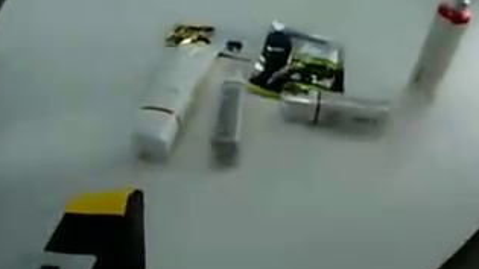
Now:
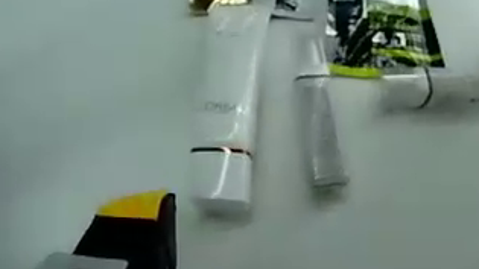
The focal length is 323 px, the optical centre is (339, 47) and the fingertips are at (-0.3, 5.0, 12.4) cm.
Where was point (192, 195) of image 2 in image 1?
[133, 130]
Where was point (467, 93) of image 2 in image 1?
[353, 112]
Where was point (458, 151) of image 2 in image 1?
[340, 154]
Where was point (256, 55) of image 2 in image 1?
[200, 70]
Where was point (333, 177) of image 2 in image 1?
[227, 137]
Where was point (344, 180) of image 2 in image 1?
[234, 142]
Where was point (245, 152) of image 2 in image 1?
[175, 116]
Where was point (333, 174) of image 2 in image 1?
[228, 135]
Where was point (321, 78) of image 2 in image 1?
[238, 84]
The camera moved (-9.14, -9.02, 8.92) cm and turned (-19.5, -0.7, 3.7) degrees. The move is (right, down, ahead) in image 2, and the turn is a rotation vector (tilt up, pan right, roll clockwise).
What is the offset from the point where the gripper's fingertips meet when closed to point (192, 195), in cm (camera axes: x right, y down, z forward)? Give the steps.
Match in image 1: (133, 130)
Lens distortion: large, but it has little effect on this depth
Without the rotation = (133, 130) rotated by (19.5, 0.7, -3.7) degrees = (147, 31)
Parallax in y = 31 - 195 = -164 px
Pixels from centre = 31 - 47 = -16 px
Depth = (focal length * move down - pixels from centre * move ahead) / parallax = (323 * (-9.02) - (-16) * 8.92) / (-164) = (-2913.46 - (-142.72)) / (-164) = -2770.74 / (-164) = 16.9 cm
Right of the camera ≈ -9.1 cm
Down from the camera ≈ 9.1 cm
From the fingertips = (right, down, depth) - fingertips = (-9.1, 9.1, 16.9) - (-0.3, 5.0, 12.4) = (-8.8, 4.1, 4.5) cm
Between the fingers? no
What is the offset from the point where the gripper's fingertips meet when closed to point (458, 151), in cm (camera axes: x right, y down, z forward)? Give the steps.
Match in image 1: (340, 154)
Lens distortion: too large to triangulate
Estimated depth ≈ 25.2 cm
Right of the camera ≈ 10.1 cm
Down from the camera ≈ 8.8 cm
From the fingertips = (right, down, depth) - fingertips = (10.1, 8.8, 25.2) - (-0.3, 5.0, 12.4) = (10.4, 3.8, 12.8) cm
Between the fingers? no
